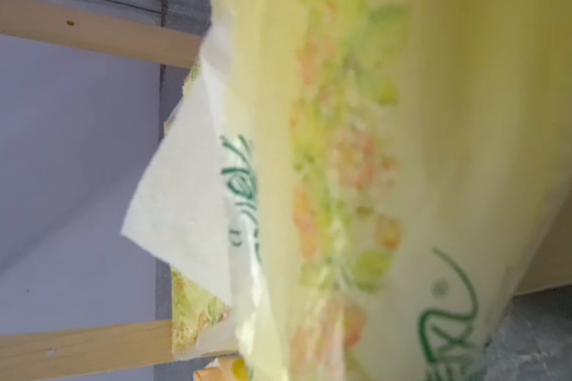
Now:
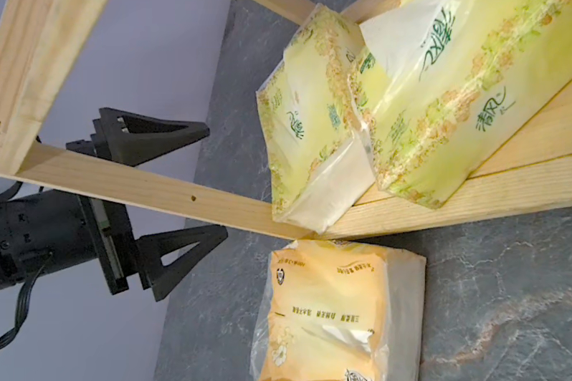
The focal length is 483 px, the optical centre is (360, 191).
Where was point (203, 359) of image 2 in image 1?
out of view
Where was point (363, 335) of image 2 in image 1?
out of view
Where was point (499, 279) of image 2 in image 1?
out of view
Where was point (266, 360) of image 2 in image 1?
out of view
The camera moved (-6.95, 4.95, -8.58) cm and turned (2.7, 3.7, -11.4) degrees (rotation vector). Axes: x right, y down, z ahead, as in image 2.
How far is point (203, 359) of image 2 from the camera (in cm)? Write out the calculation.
Same point in image 1: out of view, so can't triangulate
Depth ≈ 50.2 cm
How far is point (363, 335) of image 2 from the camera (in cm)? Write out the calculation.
Same point in image 1: out of view, so can't triangulate
Depth ≈ 27.9 cm
